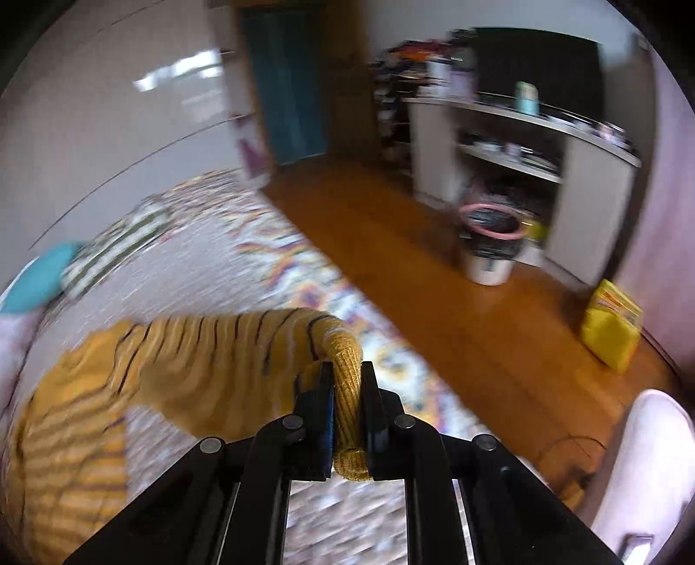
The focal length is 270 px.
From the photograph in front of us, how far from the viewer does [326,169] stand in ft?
7.703

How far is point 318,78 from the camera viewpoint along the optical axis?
2.300 m

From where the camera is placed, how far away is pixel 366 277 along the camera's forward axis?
1.086 metres

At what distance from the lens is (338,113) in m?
2.404

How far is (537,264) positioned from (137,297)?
4.523 ft

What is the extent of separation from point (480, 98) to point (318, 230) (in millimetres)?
1195

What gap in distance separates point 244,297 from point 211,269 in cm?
12.6

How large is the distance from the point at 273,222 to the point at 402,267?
681 millimetres

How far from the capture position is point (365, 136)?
2.256 m

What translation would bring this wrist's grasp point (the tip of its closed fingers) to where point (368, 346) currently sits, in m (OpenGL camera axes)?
(0.025, -0.013, -0.148)

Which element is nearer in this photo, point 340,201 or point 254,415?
point 254,415

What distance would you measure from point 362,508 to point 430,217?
56.15 inches

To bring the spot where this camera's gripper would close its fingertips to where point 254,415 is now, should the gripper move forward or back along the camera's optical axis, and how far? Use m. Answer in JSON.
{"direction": "forward", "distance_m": 0.056}

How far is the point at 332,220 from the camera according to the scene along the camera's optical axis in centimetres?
151.4

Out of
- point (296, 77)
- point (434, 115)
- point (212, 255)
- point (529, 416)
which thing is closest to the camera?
point (212, 255)

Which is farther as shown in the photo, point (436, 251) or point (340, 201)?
point (340, 201)

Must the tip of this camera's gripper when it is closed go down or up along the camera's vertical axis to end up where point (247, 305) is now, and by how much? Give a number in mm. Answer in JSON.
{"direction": "up", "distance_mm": 28}

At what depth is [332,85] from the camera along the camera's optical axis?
2.188m

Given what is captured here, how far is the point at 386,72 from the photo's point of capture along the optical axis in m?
1.385

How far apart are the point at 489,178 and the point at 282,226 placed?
1.160 meters

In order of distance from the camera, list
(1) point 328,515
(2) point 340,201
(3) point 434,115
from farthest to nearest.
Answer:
(2) point 340,201
(3) point 434,115
(1) point 328,515

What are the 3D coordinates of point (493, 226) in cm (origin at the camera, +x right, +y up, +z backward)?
(56.7, 27.4, -86.8)

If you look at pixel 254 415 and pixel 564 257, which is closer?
pixel 254 415

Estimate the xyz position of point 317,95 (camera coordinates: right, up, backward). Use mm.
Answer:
(-309, 2447, -2522)

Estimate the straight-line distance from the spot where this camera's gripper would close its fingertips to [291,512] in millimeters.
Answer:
140

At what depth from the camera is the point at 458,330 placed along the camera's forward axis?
2.657 ft

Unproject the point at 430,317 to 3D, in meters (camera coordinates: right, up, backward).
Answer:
(0.298, -0.062, -0.873)
